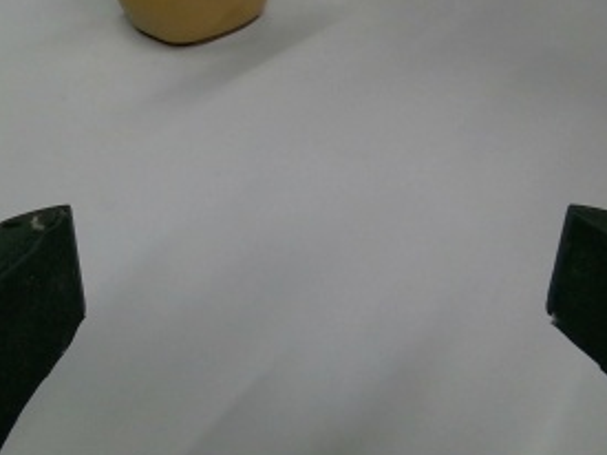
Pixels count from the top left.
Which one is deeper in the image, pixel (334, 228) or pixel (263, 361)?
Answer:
Pixel (334, 228).
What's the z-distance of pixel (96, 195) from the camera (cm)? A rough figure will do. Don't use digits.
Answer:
Eighteen centimetres.
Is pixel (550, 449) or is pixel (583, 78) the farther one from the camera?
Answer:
Pixel (583, 78).
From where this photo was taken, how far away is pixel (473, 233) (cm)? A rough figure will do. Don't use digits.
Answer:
Nineteen centimetres.
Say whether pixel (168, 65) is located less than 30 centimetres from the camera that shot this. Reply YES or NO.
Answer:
YES.
